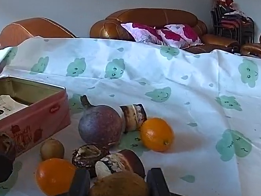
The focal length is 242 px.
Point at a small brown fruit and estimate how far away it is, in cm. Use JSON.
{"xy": [51, 149], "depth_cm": 23.3}
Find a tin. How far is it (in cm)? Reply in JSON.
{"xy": [35, 119], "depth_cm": 26.5}
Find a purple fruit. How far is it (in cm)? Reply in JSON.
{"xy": [100, 125], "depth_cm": 24.8}
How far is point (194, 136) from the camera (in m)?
0.288
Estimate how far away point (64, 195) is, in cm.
9.4
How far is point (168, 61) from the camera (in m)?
0.486
